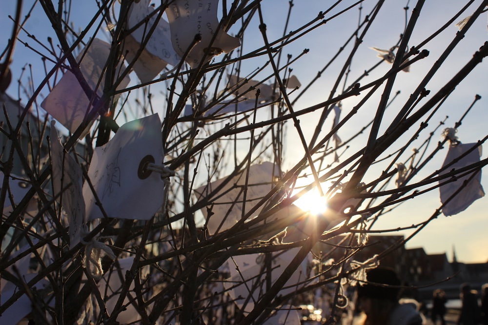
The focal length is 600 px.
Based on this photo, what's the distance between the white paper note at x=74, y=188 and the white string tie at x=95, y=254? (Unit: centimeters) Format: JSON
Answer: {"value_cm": 5.9}
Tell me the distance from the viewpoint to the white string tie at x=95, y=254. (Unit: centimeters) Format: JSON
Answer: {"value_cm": 49.6}
